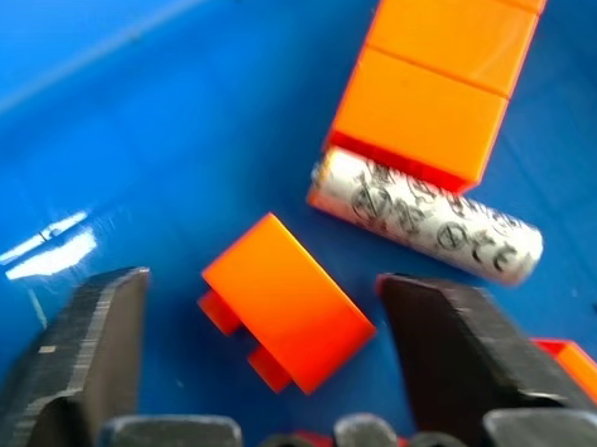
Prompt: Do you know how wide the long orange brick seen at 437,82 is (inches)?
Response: 0.8 inches.

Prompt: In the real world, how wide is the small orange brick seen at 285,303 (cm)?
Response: 1.9 centimetres.

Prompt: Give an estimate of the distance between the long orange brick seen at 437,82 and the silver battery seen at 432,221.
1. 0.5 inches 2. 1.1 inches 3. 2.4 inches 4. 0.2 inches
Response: 2.

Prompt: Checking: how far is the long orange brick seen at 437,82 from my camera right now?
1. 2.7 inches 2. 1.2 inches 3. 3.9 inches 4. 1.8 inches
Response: 3.

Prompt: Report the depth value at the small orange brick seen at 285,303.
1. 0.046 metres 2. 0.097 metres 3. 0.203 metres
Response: 2.

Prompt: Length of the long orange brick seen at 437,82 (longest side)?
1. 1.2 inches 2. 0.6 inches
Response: 1.

